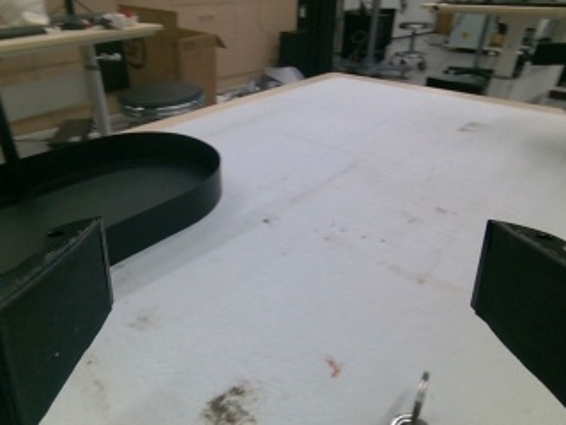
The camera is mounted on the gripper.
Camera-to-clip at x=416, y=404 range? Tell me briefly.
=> 170 millimetres, roughly.
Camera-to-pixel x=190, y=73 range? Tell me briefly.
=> 2182 millimetres, roughly.
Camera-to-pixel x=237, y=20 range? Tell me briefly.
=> 3089 millimetres, roughly.
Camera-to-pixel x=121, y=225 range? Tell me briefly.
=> 245 millimetres, roughly.
